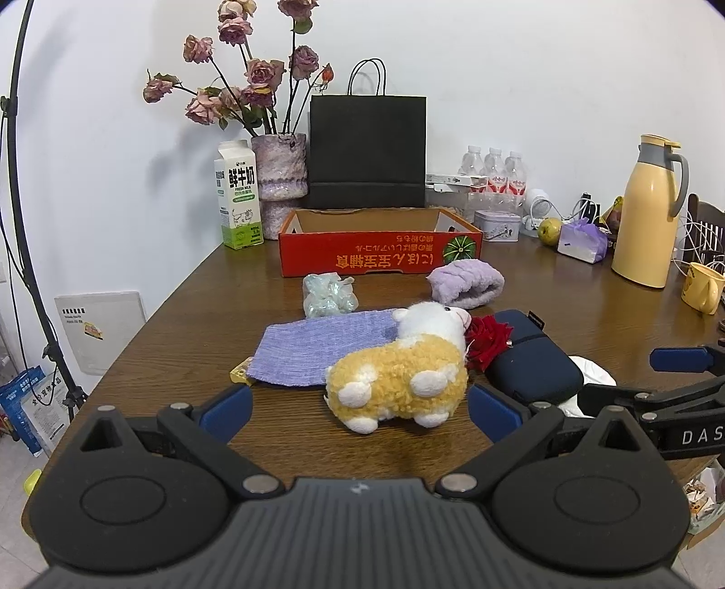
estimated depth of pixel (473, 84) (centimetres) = 71.1
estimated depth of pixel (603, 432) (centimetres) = 7.0
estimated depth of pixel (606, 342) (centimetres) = 34.2
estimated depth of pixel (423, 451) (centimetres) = 22.4
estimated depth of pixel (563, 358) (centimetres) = 26.2
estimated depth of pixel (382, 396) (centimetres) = 22.2
